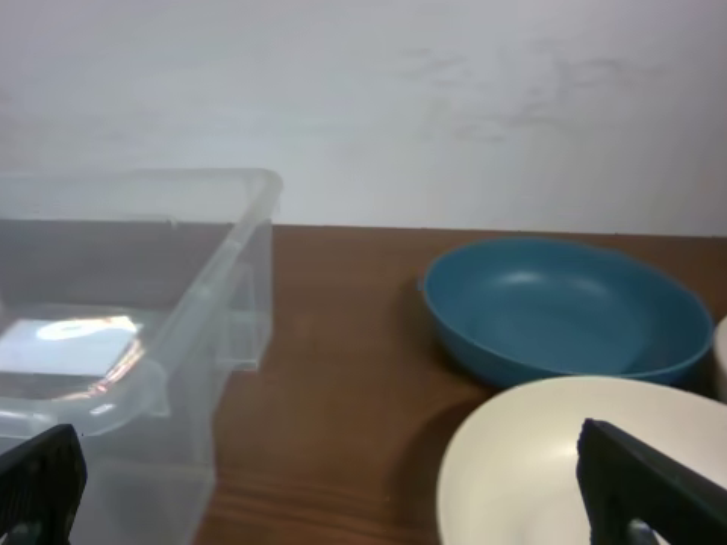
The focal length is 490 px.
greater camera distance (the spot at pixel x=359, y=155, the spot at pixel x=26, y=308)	the spot at pixel x=359, y=155
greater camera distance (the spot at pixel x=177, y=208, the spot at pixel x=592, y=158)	the spot at pixel x=592, y=158
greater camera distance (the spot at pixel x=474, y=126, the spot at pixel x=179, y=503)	the spot at pixel x=474, y=126
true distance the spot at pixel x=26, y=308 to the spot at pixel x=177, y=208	0.205 metres
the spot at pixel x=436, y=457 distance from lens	0.309 metres
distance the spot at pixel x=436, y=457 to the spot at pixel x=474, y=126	0.388 metres
